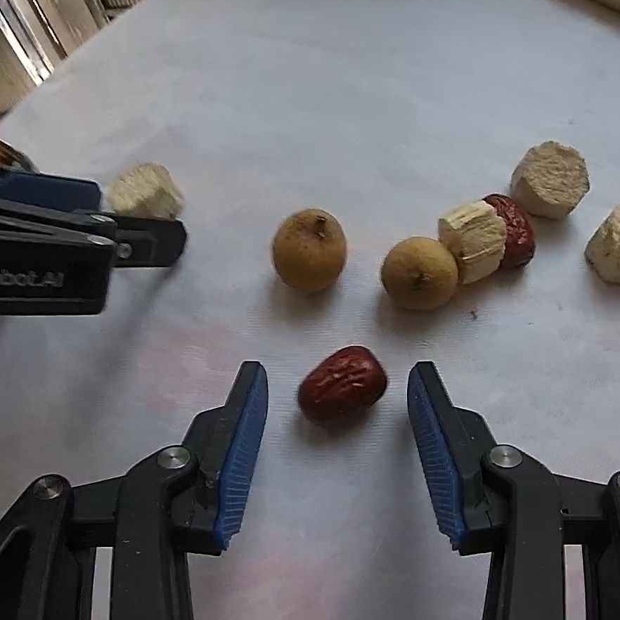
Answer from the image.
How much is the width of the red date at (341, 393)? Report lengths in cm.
1.9 centimeters.
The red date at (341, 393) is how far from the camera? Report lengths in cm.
12.0 centimeters.
